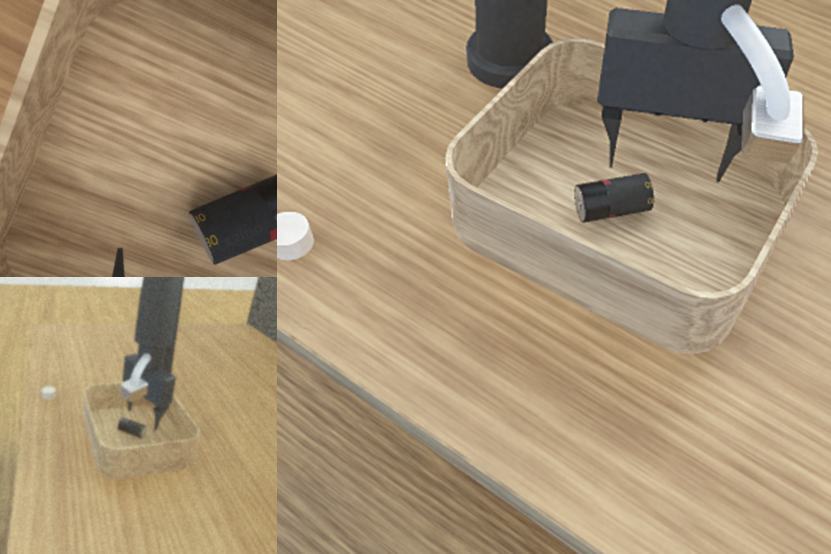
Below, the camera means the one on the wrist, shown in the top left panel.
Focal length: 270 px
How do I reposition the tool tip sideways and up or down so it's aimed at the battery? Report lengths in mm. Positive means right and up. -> 29, 0
